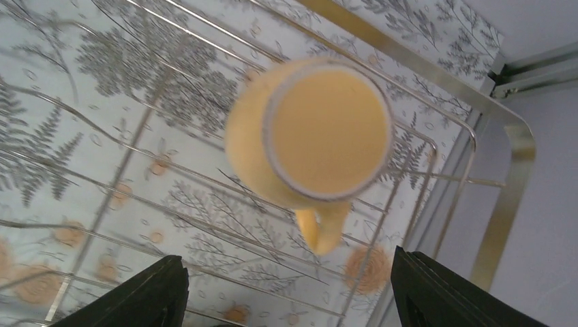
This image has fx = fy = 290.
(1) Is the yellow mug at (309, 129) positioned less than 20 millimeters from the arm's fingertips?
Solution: No
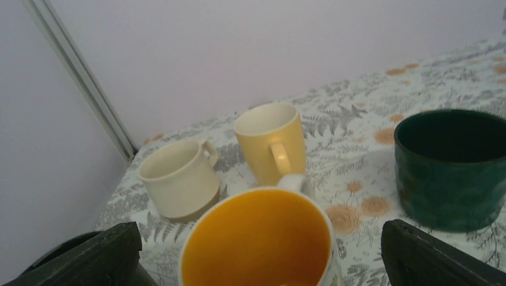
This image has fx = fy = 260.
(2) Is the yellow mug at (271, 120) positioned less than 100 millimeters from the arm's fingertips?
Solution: No
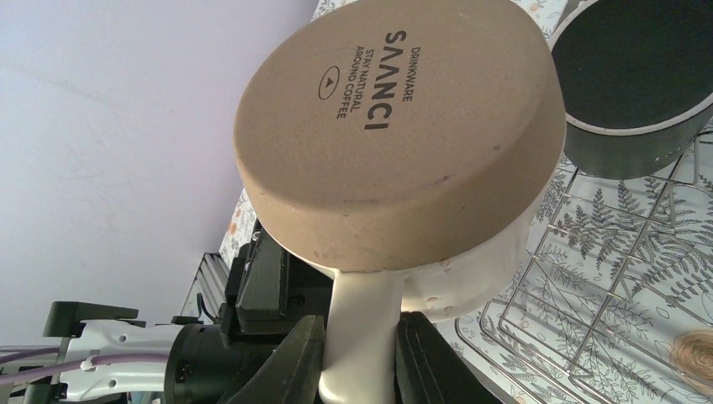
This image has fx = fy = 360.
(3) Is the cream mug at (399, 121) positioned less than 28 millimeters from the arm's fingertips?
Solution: No
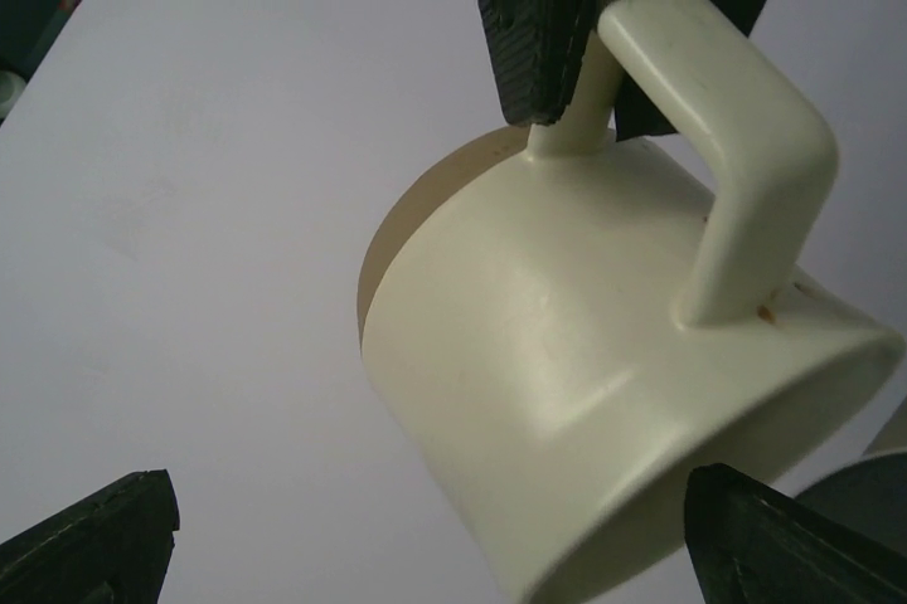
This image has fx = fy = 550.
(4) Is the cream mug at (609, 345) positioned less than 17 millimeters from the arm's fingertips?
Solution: No
